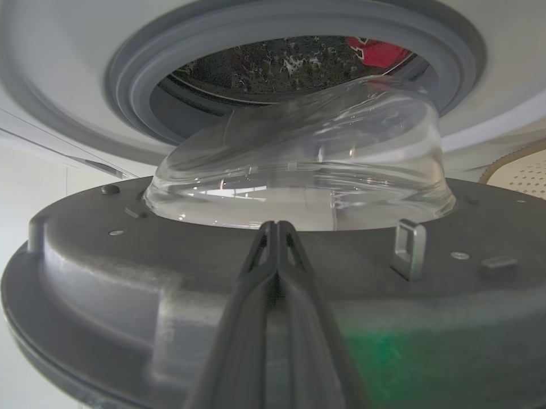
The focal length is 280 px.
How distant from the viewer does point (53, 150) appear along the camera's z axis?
1.063 ft

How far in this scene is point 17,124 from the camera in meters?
0.246

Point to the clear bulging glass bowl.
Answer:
(296, 159)

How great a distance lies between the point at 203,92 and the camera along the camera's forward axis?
30.2 centimetres

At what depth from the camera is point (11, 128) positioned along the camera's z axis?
253mm

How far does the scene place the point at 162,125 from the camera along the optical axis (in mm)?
266

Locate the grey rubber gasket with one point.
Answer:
(131, 74)
